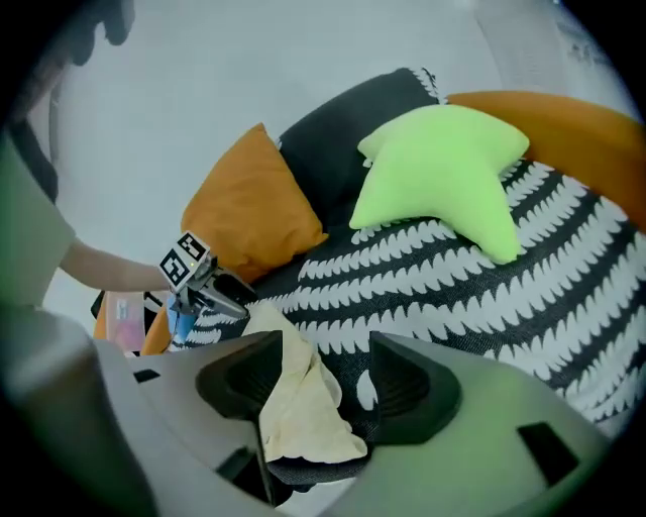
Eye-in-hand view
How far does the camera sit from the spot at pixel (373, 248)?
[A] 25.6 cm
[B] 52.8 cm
A
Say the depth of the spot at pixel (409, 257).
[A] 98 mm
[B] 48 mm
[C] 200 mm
C
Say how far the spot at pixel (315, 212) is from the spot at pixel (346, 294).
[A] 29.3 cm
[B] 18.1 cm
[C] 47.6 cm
A
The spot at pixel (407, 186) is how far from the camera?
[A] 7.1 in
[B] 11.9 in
A
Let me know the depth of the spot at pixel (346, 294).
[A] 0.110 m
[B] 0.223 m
B
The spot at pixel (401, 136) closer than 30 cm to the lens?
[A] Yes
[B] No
A
